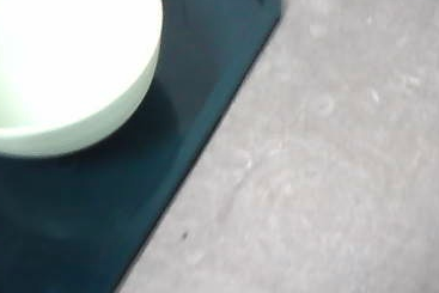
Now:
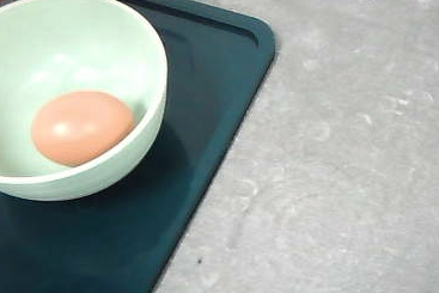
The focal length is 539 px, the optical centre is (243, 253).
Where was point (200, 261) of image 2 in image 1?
[185, 235]
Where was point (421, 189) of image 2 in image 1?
[426, 176]
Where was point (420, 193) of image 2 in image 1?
[424, 179]
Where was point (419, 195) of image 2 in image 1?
[423, 182]
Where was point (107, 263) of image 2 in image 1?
[84, 230]
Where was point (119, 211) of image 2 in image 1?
[100, 174]
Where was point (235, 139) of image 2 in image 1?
[231, 105]
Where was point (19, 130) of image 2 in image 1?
out of view
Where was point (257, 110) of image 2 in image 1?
[258, 76]
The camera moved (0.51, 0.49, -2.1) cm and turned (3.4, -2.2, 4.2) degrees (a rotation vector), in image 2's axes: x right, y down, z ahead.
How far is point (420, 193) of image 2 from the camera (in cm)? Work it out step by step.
Same point in image 1: (424, 179)
Lens distortion: small
With the camera's turn undone = (424, 179) rotated by (-3.4, 2.2, -4.2) degrees = (441, 197)
Parallax in x = 441 - 420 = 21 px
Pixels from centre = 441 - 243 = 198 px
Depth = (focal length * move right - pixels from centre * move ahead) / parallax = (539 * 0.51 - 198 * (-2.1)) / 21 = (274.89 - (-415.8)) / 21 = 690.69 / 21 = 32.9 cm
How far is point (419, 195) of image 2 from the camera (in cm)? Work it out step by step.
Same point in image 1: (423, 182)
Lens distortion: small
With the camera's turn undone = (423, 182) rotated by (-3.4, 2.2, -4.2) degrees = (440, 200)
Parallax in x = 440 - 419 = 21 px
Pixels from centre = 440 - 243 = 197 px
Depth = (focal length * move right - pixels from centre * move ahead) / parallax = (539 * 0.51 - 197 * (-2.1)) / 21 = (274.89 - (-413.7)) / 21 = 688.59 / 21 = 32.8 cm
